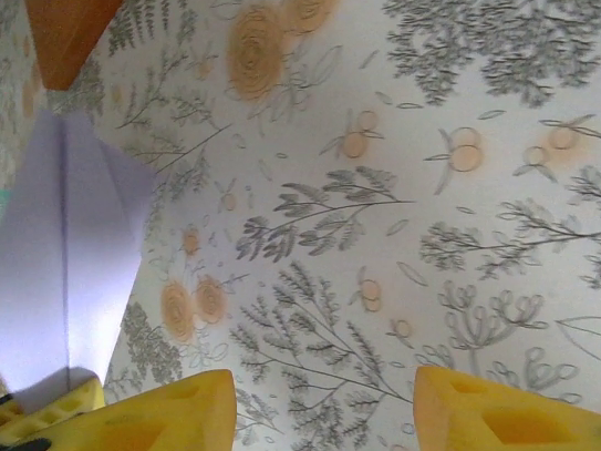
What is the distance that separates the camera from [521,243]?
13.5cm

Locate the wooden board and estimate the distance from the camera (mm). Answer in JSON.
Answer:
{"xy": [73, 2], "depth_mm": 314}

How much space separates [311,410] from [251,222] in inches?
3.89

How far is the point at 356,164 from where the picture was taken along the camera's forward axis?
17.7 cm

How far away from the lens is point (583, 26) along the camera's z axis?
117mm

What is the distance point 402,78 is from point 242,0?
0.341 ft

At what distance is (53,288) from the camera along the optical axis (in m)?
0.217

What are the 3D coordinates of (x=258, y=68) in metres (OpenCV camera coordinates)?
(-0.020, -0.077, 0.212)

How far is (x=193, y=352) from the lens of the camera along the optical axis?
284 millimetres

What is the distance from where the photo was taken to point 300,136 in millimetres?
197

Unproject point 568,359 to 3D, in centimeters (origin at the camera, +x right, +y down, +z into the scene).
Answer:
(8.3, 4.1, 12.9)

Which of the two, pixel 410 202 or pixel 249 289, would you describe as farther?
pixel 249 289

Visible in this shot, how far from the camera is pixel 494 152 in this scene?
0.138 meters

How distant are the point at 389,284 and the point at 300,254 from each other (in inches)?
1.94

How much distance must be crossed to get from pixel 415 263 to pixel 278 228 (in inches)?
3.01

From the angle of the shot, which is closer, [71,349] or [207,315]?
[71,349]

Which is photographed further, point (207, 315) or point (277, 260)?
point (207, 315)

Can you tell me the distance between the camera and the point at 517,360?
0.140 meters
